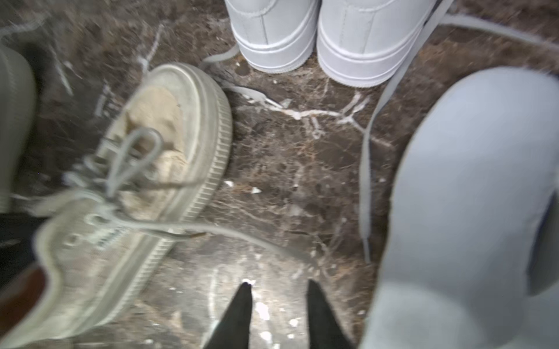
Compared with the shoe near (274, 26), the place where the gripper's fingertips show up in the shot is lower.
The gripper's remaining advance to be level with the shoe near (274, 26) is 112 mm.
